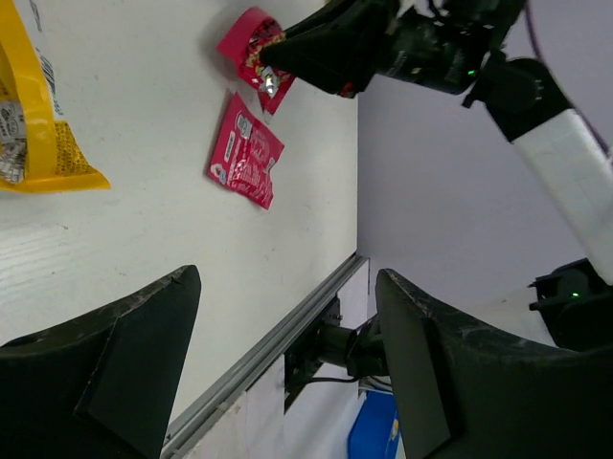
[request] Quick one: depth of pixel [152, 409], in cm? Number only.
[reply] 10.5
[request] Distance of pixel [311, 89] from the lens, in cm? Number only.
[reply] 52.7
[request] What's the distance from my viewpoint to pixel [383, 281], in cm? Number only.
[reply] 13.3
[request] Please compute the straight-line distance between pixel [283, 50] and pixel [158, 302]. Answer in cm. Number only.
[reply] 30.5
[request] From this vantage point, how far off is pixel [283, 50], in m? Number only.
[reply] 0.346
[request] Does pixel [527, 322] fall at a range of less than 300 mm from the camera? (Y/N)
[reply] N
